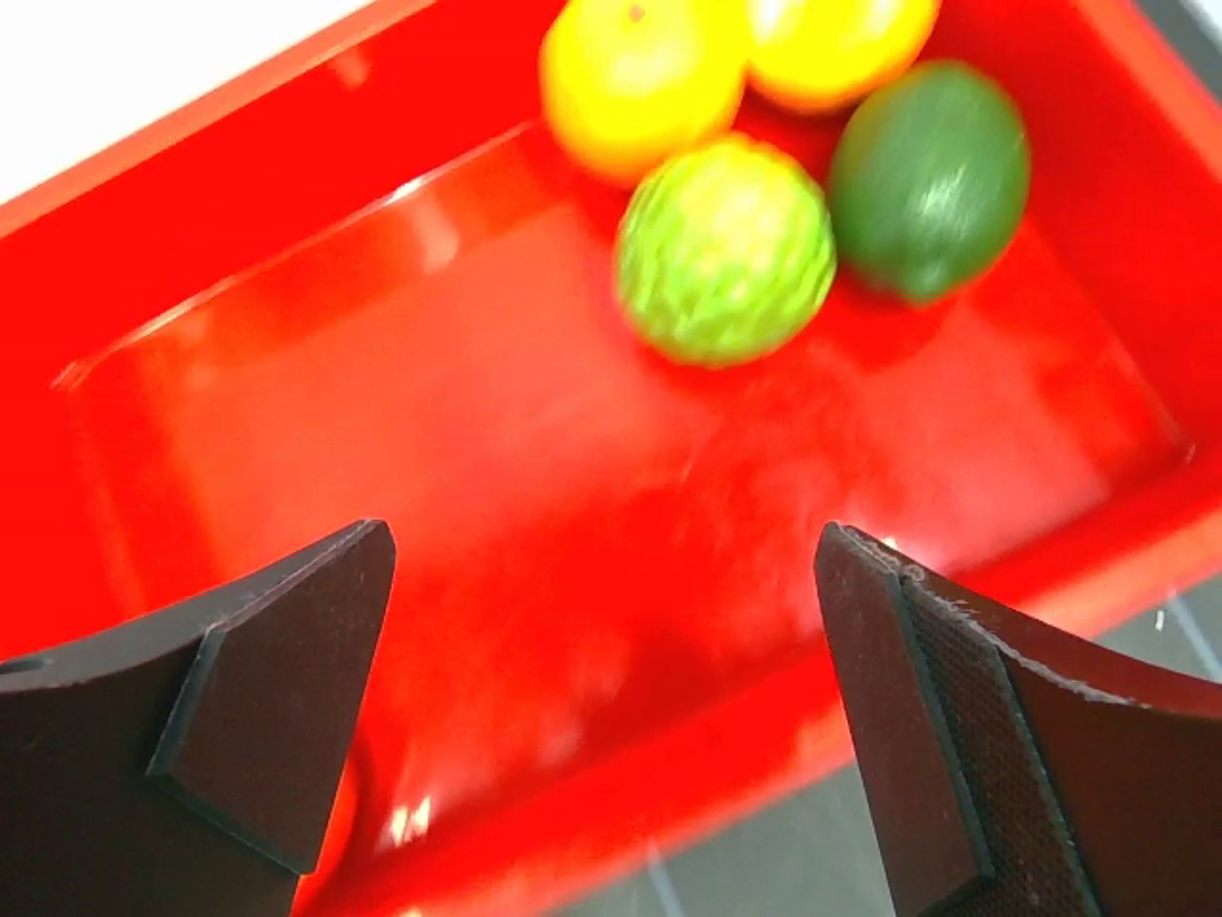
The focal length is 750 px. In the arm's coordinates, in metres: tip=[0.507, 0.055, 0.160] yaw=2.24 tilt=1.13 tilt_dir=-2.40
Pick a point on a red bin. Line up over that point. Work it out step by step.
Red bin: at (287, 153)
Where the gripper would land: (660, 596)
Error right in the image: about -0.137 m
Error up in the image: about 0.163 m
Image right, in the arm's axes = (cos(yaw), sin(yaw)) = (cos(2.24), sin(2.24)) = (-0.620, 0.784)
Image up, in the arm's axes = (-sin(yaw), cos(yaw)) = (-0.784, -0.620)
Move = error right * image right + error up * image up = -0.137 * (-0.620, 0.784) + 0.163 * (-0.784, -0.620) = (-0.043, -0.208) m
Target = tip + move = (0.507, 0.055) + (-0.043, -0.208) = (0.464, -0.153) m
Length of the move = sqrt((-0.043)^2 + (-0.208)^2) = 0.212 m
Lined up already (within 0.02 m)? 0.212 >= 0.02, so no
